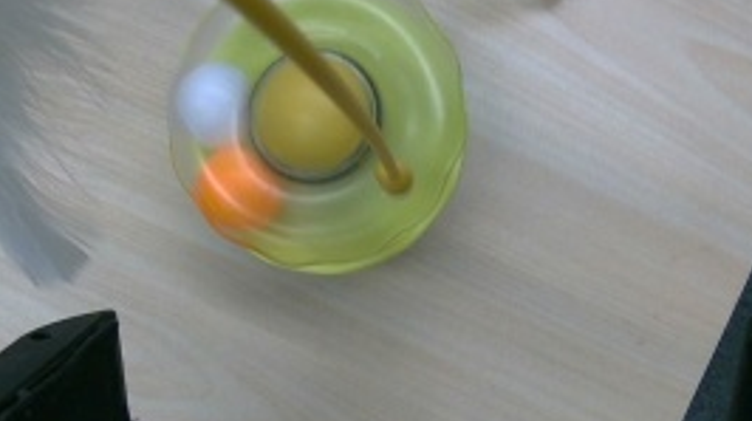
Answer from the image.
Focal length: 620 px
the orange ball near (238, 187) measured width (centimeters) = 2
